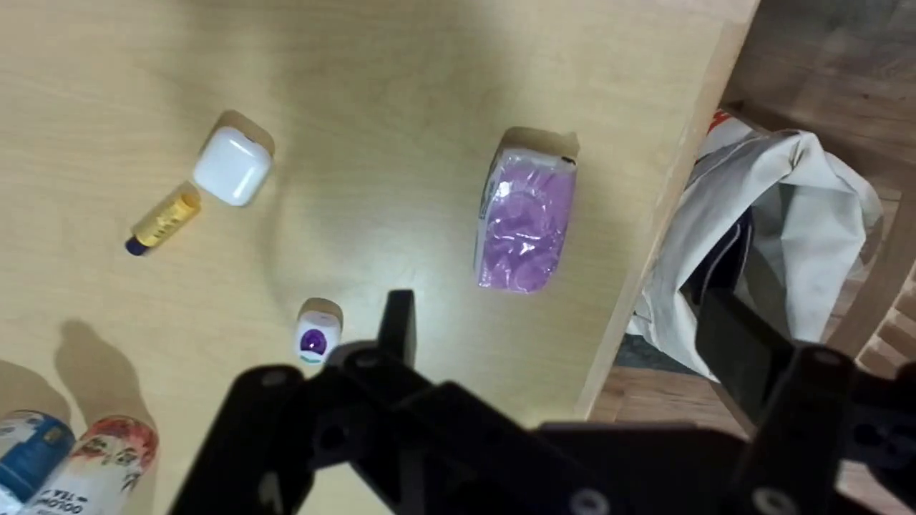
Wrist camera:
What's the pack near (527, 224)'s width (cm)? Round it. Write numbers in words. Seven centimetres
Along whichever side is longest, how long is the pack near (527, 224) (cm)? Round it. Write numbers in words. Eleven centimetres
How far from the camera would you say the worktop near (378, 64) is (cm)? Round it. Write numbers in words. Thirty-seven centimetres
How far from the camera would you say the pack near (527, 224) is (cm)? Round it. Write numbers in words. Forty centimetres
